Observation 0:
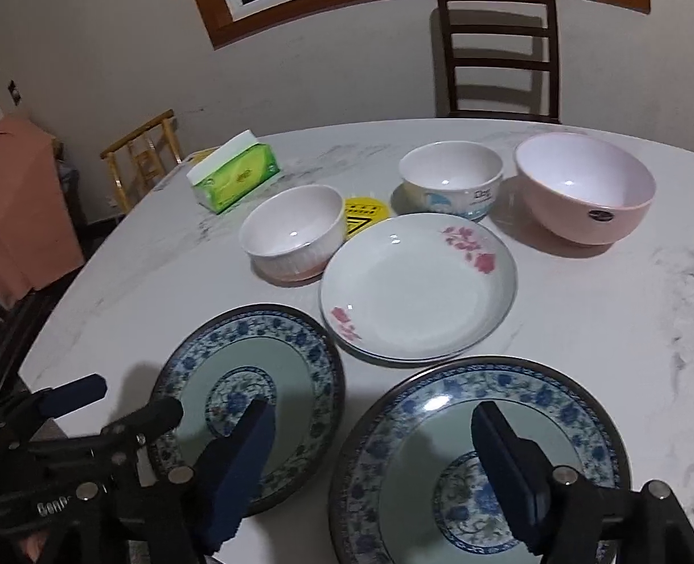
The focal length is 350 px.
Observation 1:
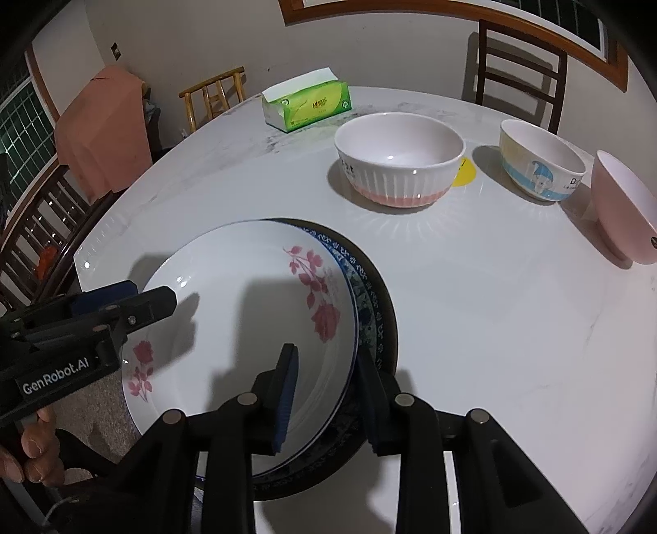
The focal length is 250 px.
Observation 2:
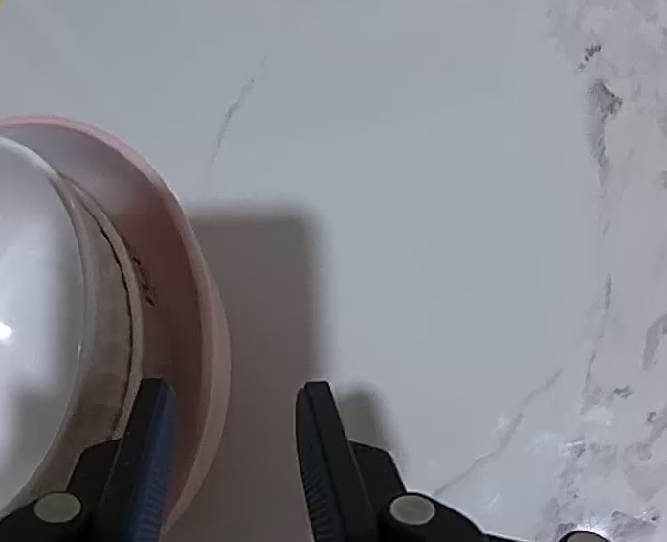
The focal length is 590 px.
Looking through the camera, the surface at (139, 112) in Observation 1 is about 121.4 cm away.
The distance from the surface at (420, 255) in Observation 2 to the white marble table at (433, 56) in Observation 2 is 8.8 cm.
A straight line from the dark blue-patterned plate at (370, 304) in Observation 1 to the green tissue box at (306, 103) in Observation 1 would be 35.5 cm long.
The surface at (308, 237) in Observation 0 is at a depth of 40.3 cm.
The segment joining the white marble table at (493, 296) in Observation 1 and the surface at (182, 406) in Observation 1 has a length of 23.4 cm.
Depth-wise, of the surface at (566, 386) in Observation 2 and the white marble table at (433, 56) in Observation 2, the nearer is the surface at (566, 386) in Observation 2.
